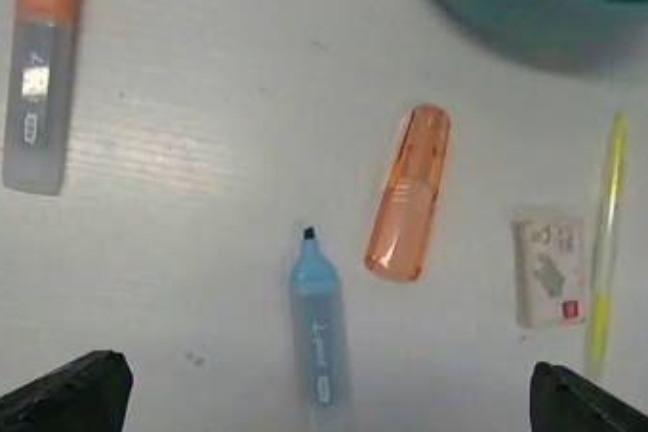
In this image, how far are the gripper's fingertips from the yellow pen?
[a] 0.156 m
[b] 0.284 m
b
